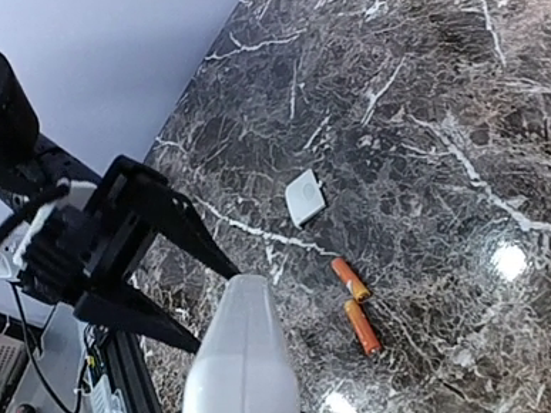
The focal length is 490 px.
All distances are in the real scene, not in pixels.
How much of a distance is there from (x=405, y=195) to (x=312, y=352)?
5.19 inches

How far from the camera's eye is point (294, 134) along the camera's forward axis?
487 mm

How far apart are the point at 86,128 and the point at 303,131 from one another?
1.593ft

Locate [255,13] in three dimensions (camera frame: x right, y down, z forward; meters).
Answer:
(-0.028, -0.294, 0.705)

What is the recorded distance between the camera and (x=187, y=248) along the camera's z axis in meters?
0.278

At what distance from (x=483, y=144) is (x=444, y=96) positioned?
0.061 meters

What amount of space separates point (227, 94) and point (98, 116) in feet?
0.921

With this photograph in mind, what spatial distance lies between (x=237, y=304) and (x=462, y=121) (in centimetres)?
27.9

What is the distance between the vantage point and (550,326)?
0.224 meters

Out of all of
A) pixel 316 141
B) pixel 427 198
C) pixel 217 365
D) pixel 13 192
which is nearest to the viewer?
pixel 217 365

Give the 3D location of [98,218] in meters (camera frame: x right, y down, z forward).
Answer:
(-0.103, 0.008, 0.272)

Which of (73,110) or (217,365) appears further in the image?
(73,110)

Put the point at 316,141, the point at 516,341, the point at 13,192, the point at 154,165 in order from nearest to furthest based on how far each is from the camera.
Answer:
1. the point at 516,341
2. the point at 13,192
3. the point at 316,141
4. the point at 154,165

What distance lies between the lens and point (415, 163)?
0.347 m

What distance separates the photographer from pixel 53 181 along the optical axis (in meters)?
0.286

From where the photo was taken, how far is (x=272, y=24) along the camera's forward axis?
0.641 meters

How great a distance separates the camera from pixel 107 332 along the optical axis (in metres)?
0.629

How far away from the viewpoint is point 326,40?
0.512 m

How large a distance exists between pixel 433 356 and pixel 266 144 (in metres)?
0.310

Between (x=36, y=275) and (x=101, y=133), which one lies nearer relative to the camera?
(x=36, y=275)

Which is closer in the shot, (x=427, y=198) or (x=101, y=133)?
(x=427, y=198)

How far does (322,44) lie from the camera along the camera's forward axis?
1.690ft

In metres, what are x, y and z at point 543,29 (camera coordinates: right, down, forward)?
(0.190, -0.121, 0.293)
